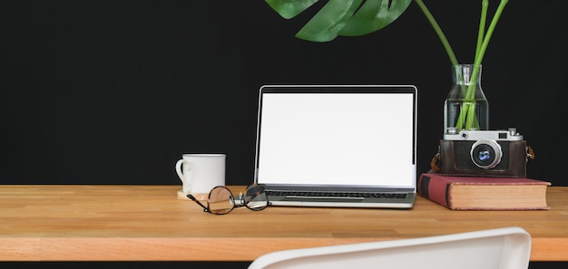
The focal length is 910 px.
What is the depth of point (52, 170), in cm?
229.5
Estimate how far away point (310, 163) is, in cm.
180.3
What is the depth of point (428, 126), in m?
2.29
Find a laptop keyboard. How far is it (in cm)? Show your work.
Location: (337, 194)
Endpoints: (266, 192), (406, 196)
Apparent span = √((406 - 266)² + (196 - 192)²) = 140 px
Physical span ≈ 25.7 cm
Depth = focal length · physical span / apparent span = 910 · 25.7 / 140 = 167.1 cm
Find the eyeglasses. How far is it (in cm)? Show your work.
Location: (228, 199)
Endpoints: (190, 198), (267, 197)
Apparent span = √((267 - 190)² + (198 - 197)²) = 77 px
Physical span ≈ 13.8 cm
Depth = focal length · physical span / apparent span = 910 · 13.8 / 77 = 163.1 cm
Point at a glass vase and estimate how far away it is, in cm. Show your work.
Location: (465, 100)
Endpoints: (465, 129), (467, 64)
Apparent span = √((467 - 465)² + (129 - 64)²) = 65 px
Physical span ≈ 12.8 cm
Depth = focal length · physical span / apparent span = 910 · 12.8 / 65 = 179.2 cm
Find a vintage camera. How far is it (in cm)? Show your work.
Location: (484, 153)
Endpoints: (439, 152), (532, 154)
Apparent span = √((532 - 439)² + (154 - 152)²) = 93 px
Physical span ≈ 17.3 cm
Depth = focal length · physical span / apparent span = 910 · 17.3 / 93 = 169.3 cm
